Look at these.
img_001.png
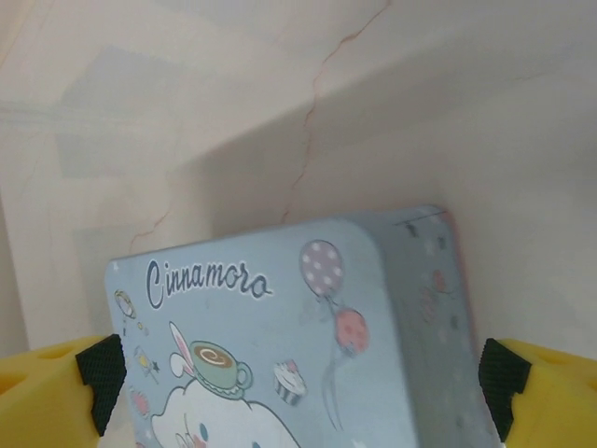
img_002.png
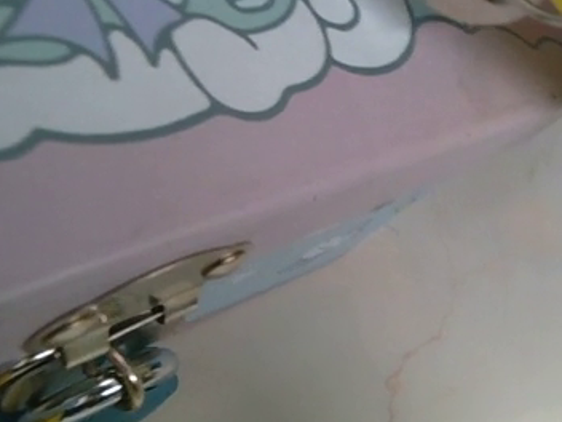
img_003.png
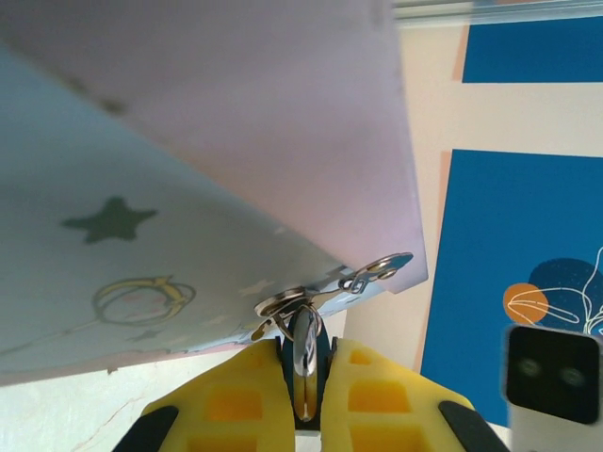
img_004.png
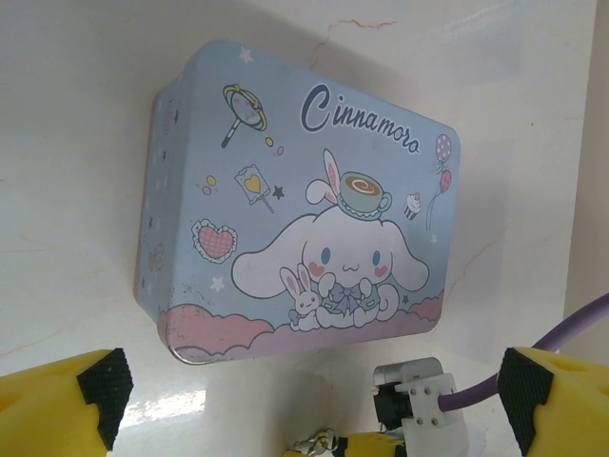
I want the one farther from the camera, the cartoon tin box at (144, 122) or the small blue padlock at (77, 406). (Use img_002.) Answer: The small blue padlock.
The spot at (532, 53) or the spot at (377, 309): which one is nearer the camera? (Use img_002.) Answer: The spot at (532, 53).
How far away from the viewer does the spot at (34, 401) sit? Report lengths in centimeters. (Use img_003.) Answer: 14.1 cm.
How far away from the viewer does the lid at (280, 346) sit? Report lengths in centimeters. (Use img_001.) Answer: 12.4 cm.
